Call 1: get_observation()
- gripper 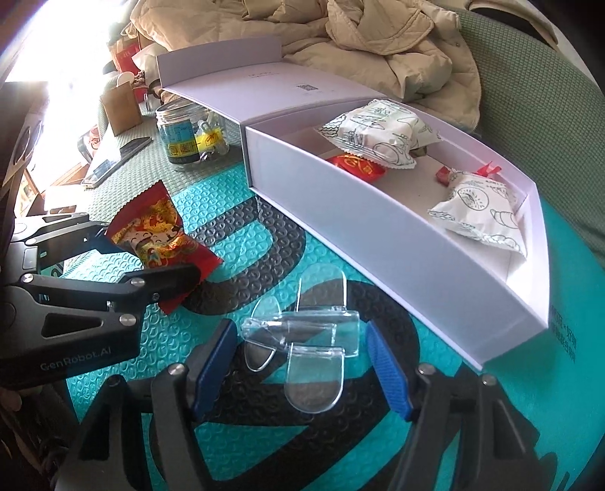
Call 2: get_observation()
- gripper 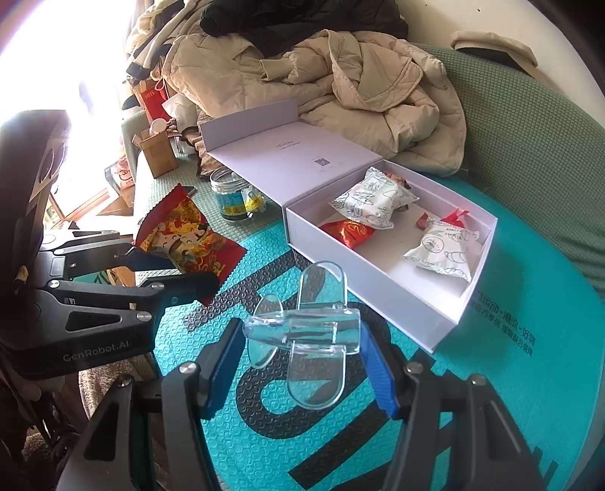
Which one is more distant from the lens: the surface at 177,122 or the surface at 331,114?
the surface at 177,122
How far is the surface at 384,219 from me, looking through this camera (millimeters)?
258 mm
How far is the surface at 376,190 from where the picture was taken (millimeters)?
276 mm
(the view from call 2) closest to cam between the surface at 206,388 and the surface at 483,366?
the surface at 206,388
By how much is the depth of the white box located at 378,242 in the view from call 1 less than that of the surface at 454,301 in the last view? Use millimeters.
110 mm
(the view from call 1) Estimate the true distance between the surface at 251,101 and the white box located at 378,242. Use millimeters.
165 mm
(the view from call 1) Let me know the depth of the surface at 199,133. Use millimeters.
202 mm
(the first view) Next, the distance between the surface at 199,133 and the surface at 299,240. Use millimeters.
165 mm
